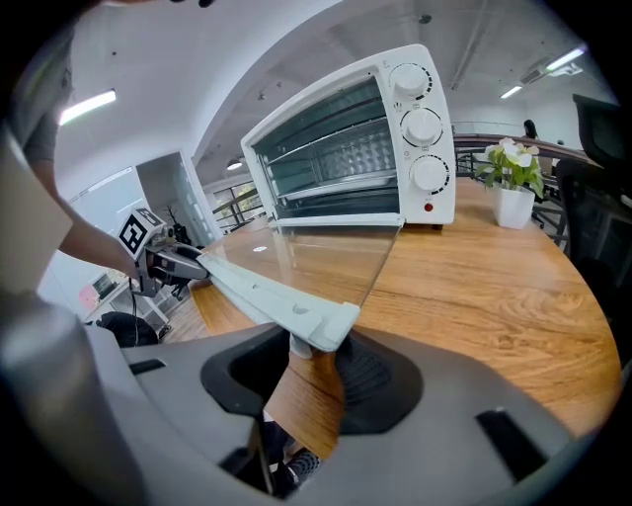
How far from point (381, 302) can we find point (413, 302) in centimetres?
3.0

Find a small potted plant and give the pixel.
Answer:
[513, 182]

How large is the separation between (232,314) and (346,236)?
22.7cm

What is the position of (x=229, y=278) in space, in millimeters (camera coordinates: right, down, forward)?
(-92, 30, 142)

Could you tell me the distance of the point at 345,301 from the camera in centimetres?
14.7

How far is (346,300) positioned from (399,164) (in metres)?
0.197

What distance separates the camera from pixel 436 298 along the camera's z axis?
11.5 centimetres

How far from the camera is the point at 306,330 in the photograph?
83mm

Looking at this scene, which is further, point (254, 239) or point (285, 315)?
point (254, 239)

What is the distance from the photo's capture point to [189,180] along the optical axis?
2231 mm

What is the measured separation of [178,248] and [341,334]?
0.342 metres

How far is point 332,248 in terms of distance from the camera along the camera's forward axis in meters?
0.253

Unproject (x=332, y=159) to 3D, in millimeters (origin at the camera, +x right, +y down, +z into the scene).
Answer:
(54, -312, 466)

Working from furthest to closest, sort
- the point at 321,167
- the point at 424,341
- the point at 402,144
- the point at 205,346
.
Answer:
1. the point at 321,167
2. the point at 402,144
3. the point at 424,341
4. the point at 205,346

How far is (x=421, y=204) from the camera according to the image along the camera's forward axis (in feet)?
0.607

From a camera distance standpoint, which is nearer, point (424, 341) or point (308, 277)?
point (424, 341)

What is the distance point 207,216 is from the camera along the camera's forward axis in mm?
2610

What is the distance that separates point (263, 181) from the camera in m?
0.371
